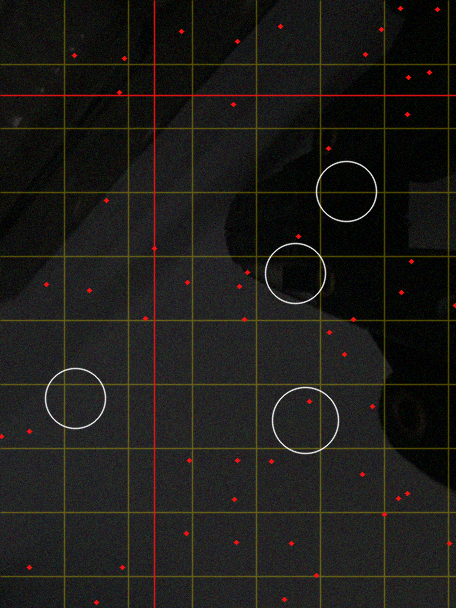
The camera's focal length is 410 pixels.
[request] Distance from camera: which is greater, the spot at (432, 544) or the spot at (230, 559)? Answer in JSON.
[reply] {"estimate": "spot at (230, 559)"}
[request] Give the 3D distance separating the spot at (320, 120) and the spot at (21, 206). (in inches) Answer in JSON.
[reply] {"estimate_in": 3.0}
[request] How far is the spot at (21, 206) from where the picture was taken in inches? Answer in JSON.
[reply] {"estimate_in": 4.0}
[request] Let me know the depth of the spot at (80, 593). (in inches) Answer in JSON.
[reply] {"estimate_in": 7.1}
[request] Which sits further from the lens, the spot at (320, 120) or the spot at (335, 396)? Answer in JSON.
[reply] {"estimate": "spot at (335, 396)"}
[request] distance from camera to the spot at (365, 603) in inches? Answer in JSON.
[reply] {"estimate_in": 5.2}
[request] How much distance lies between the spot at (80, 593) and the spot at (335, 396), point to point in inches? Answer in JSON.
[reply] {"estimate_in": 5.8}
